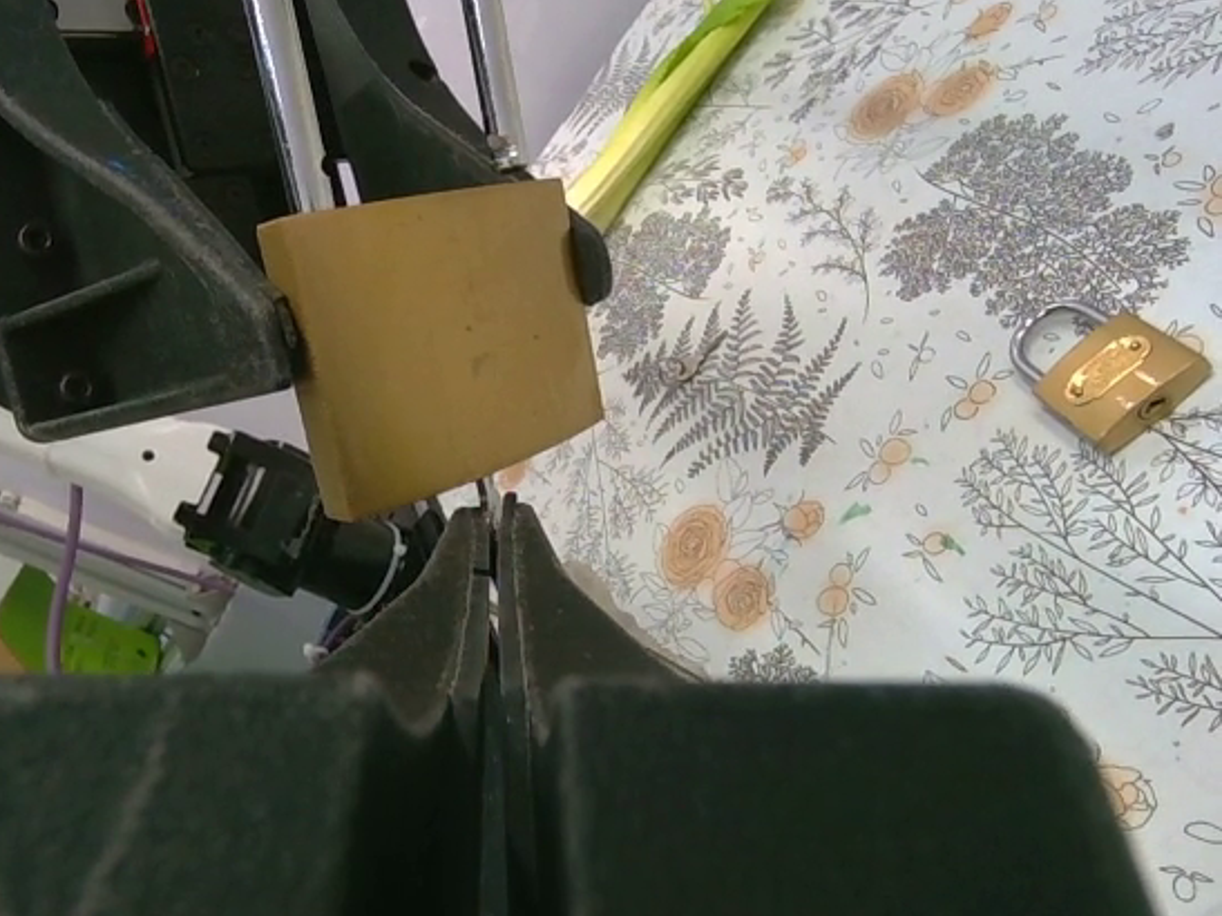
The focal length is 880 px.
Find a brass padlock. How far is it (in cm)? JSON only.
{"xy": [1129, 374], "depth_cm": 25.9}
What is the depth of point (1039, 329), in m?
0.304
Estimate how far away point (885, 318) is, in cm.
36.3
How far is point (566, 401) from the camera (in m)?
0.152
